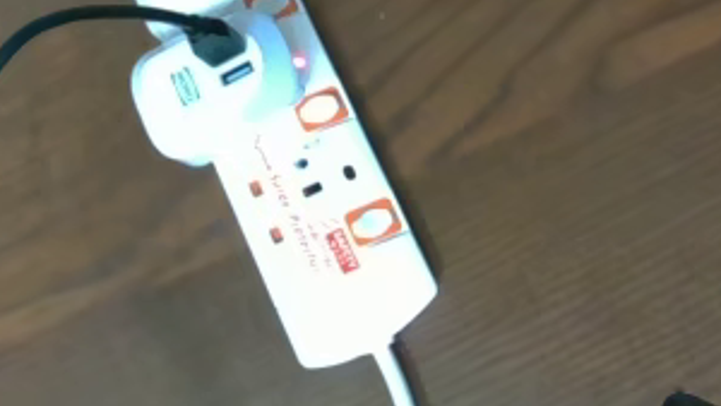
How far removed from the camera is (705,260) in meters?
0.343

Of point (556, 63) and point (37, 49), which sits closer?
point (556, 63)

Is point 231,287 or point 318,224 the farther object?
point 231,287

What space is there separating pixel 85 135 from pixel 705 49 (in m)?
0.280

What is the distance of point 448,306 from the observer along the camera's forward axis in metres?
0.350

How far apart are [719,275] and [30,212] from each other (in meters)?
0.311

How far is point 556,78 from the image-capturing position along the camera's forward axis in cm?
35.6

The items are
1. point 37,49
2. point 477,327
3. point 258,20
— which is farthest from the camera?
point 37,49

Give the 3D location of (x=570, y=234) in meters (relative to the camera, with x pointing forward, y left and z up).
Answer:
(0.349, -0.086, -0.013)

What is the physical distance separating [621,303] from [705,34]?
0.385 ft

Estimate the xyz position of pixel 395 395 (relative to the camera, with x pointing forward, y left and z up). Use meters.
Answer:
(0.337, -0.013, -0.081)

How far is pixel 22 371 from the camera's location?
0.365 m

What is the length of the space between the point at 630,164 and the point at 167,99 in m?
0.196

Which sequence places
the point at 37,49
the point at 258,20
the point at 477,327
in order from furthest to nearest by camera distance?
the point at 37,49 > the point at 477,327 > the point at 258,20

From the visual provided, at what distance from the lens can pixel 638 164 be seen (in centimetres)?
34.9

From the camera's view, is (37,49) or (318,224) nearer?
(318,224)

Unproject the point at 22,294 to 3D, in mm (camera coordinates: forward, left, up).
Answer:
(369, 169, -46)

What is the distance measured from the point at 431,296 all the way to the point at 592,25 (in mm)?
137

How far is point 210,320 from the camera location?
14.11 inches

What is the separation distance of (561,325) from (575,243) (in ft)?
0.114

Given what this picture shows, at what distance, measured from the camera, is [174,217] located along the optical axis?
365 mm

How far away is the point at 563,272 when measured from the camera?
34.7cm

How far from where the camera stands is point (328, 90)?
13.51 inches
